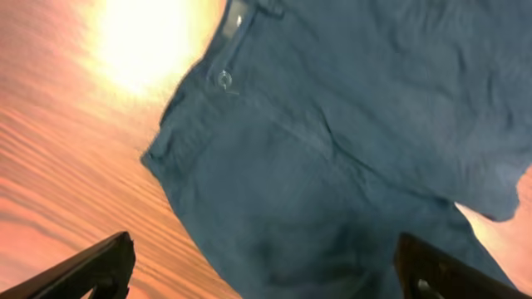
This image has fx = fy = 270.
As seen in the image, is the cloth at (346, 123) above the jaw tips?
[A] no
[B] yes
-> B
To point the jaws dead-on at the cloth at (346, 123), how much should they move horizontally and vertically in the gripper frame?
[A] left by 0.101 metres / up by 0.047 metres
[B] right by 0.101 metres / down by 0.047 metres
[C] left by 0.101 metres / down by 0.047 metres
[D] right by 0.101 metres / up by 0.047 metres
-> B
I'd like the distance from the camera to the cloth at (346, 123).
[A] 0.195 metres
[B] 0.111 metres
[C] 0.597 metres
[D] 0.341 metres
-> D
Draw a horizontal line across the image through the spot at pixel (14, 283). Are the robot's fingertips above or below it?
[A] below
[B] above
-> B
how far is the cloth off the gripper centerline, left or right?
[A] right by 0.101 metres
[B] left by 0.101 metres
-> A
